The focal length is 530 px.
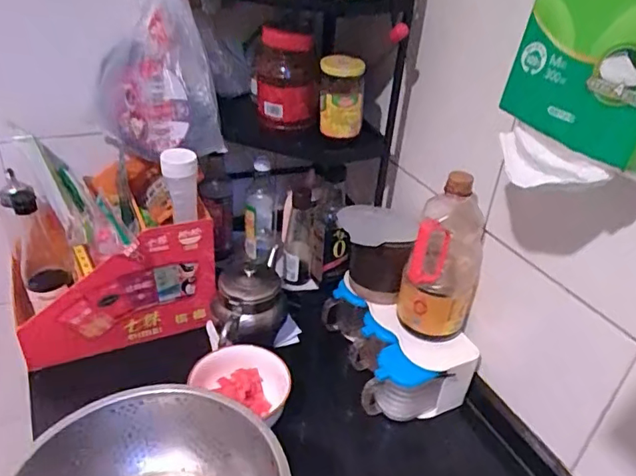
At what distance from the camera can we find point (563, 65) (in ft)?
1.727

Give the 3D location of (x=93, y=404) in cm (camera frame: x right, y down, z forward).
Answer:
(-20.9, 15.5, 49.0)

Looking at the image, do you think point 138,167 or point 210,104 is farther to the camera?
point 138,167

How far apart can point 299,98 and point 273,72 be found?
6.8 centimetres

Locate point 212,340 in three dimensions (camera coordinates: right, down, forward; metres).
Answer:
(-0.196, 0.190, 0.980)

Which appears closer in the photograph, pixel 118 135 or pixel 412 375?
pixel 412 375

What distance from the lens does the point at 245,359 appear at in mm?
810

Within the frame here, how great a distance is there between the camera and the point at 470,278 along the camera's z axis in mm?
807

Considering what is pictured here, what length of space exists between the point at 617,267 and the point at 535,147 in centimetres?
19.5

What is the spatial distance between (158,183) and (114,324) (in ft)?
0.880

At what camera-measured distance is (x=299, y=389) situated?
1.027 meters

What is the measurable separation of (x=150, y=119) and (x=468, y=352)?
0.647 metres

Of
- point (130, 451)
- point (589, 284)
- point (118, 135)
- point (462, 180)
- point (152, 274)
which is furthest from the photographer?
point (118, 135)

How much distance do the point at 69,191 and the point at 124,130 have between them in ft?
0.477

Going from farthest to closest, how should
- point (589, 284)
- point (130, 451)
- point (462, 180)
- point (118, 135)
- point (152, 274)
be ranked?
1. point (118, 135)
2. point (152, 274)
3. point (462, 180)
4. point (589, 284)
5. point (130, 451)

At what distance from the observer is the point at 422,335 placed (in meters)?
0.843

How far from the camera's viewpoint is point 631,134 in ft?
1.517

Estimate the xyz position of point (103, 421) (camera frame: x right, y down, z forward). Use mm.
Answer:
(-203, 174, 498)

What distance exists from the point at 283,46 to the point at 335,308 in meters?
0.478

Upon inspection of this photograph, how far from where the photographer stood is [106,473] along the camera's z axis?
50.3 cm

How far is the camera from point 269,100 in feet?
2.986

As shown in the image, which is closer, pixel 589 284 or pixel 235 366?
pixel 589 284

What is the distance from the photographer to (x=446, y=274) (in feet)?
2.668
